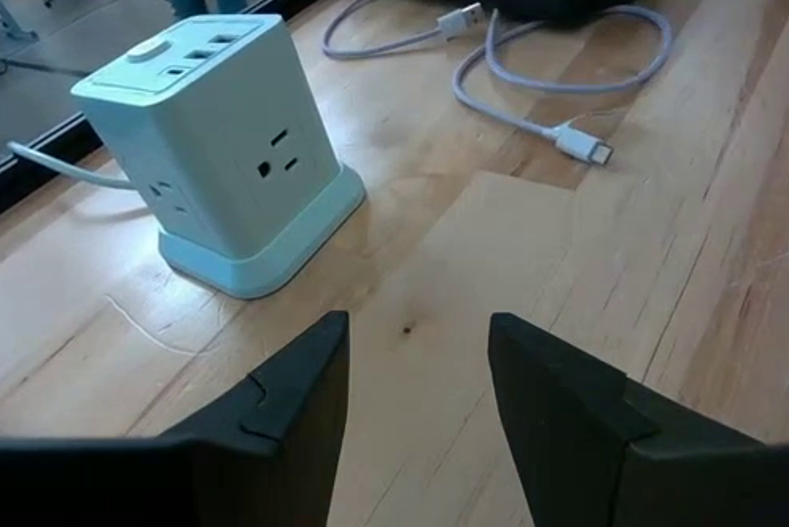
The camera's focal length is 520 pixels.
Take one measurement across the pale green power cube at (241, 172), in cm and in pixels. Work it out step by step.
True size: about 11.0 cm
Opposite edges: (163, 32), (296, 271)
Size in the image = sqrt((296 - 163)^2 + (271 - 32)^2) = 274 px
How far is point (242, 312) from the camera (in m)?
0.21
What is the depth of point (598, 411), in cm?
6.5
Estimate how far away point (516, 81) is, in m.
0.28
